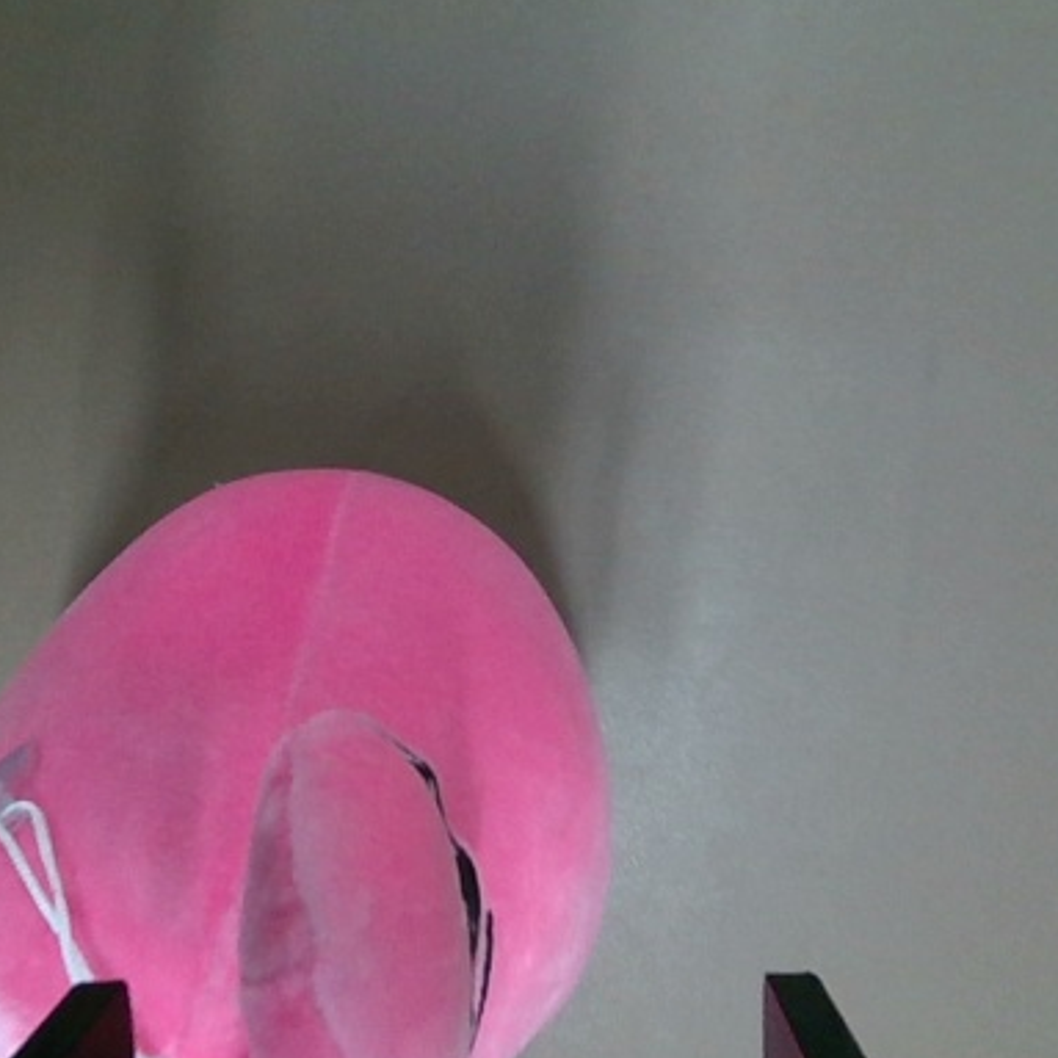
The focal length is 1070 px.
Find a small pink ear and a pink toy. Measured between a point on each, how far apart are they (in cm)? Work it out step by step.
Small pink ear: at (357, 935), depth ≈ 13.5 cm
Pink toy: at (283, 788), depth ≈ 14.6 cm
Difference across the image ≈ 2.0 cm
Depth difference = 14.6 - 13.5 = 1.1 cm
Distance = √(difference across the image² + depth difference²) = √(2.0² + 1.1²) = 2.3 cm
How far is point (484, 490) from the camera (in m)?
0.31
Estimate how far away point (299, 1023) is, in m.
0.13
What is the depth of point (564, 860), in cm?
21.9
